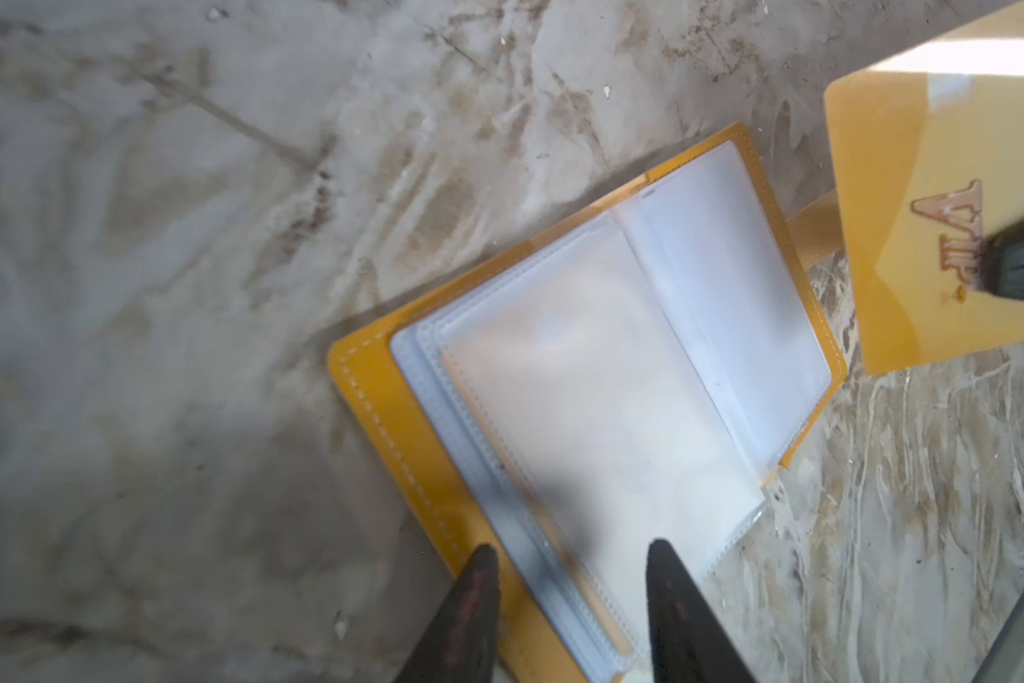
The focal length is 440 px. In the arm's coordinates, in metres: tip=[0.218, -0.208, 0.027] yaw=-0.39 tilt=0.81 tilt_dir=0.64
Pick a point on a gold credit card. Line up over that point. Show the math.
Gold credit card: at (959, 127)
Spot straight below the gripper: (546, 564)
Error right in the picture ≈ 0.083 m
Error up in the picture ≈ 0.097 m
Picture right, in the arm's axes = (cos(yaw), sin(yaw)) = (cos(-0.39), sin(-0.39)) = (0.925, -0.380)
Picture up, in the arm's axes = (-sin(yaw), cos(yaw)) = (0.380, 0.925)
Move = error right * picture right + error up * picture up = 0.083 * (0.925, -0.380) + 0.097 * (0.380, 0.925) = (0.114, 0.058) m
New position = tip + move = (0.218, -0.208) + (0.114, 0.058) = (0.332, -0.150) m
Distance to move = sqrt(0.114^2 + 0.058^2) = 0.128 m
Already lined up (within 0.02 m)? 0.128 >= 0.02, so no
